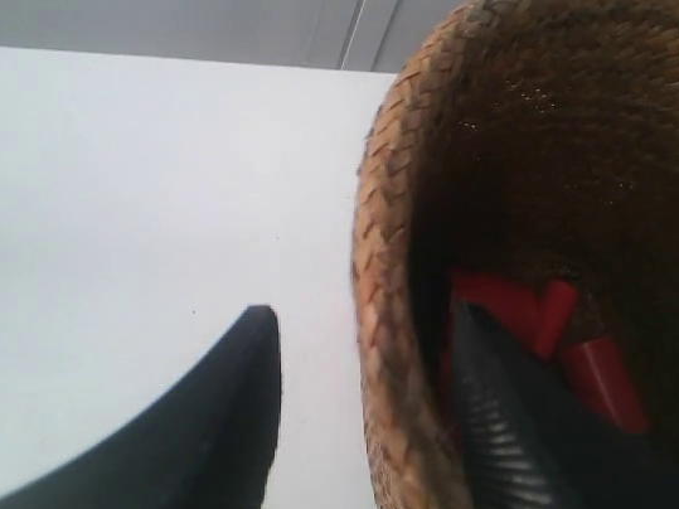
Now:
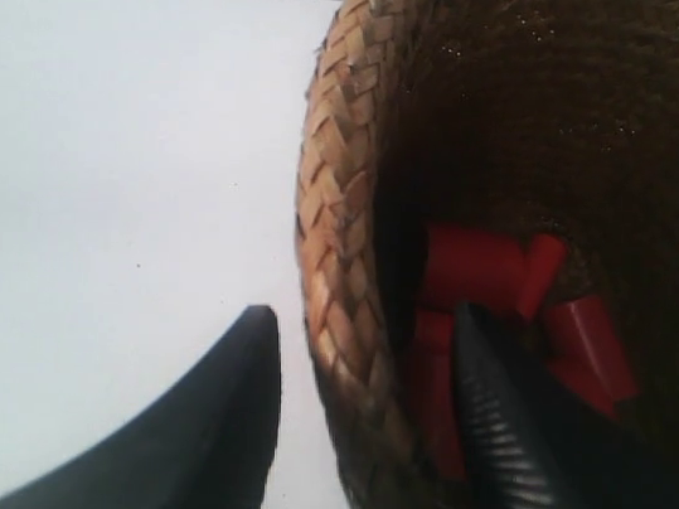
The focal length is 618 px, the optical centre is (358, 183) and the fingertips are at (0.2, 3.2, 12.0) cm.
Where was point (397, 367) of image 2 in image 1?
[425, 373]
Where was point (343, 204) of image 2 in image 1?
[387, 253]
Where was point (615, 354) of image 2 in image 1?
[626, 391]
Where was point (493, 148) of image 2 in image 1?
[509, 203]
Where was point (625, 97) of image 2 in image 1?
[621, 157]
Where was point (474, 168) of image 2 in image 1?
[493, 221]
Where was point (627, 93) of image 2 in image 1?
[623, 154]
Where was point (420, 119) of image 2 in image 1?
[446, 182]
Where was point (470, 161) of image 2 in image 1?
[490, 216]
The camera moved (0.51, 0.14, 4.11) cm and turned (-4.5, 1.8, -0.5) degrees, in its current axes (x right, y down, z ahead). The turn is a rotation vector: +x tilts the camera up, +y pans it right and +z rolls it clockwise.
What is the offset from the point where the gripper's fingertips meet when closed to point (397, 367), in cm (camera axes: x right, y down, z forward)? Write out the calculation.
Match in image 1: (425, 373)
Lens distortion: small
Corrected for the turn = (425, 373) rotated by (4.5, -1.8, 0.5) degrees = (403, 321)
Parallax in y = 321 - 367 = -46 px
Pixels from centre = 321 - 183 = 138 px
Depth = (focal length * move down - pixels from centre * move ahead) / parallax = (618 * 0.14 - 138 * 4.11) / (-46) = (86.52 - 567.18) / (-46) = -480.66 / (-46) = 10.4 cm
Right of the camera = (x - centre x) * depth / focal length = (397 - 358) * 10.4 / 618 = 0.7 cm
Down from the camera = (y - centre y) * depth / focal length = (367 - 183) * 10.4 / 618 = 3.1 cm
From the fingertips = (right, down, depth) - fingertips = (0.7, 3.1, 10.4) - (0.2, 3.2, 12.0) = (0.5, -0.1, -1.6) cm
Between the fingers? yes
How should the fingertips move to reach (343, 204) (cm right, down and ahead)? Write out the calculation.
Match in image 1: (387, 253)
Lens distortion: small
Corrected for the turn = (387, 253) rotated by (4.5, -1.8, 0.5) degrees = (367, 204)
Parallax in x = 367 - 343 = 24 px
Pixels from centre = 367 - 358 = 9 px
Depth = (focal length * move right - pixels from centre * move ahead) / parallax = (618 * 0.51 - 9 * 4.11) / 24 = (315.18 - 36.99) / 24 = 278.19 / 24 = 11.6 cm
Right of the camera = (x - centre x) * depth / focal length = (343 - 358) * 11.6 / 618 = -0.3 cm
Down from the camera = (y - centre y) * depth / focal length = (204 - 183) * 11.6 / 618 = 0.4 cm
From the fingertips = (right, down, depth) - fingertips = (-0.3, 0.4, 11.6) - (0.2, 3.2, 12.0) = (-0.5, -2.8, -0.4) cm
Between the fingers? no
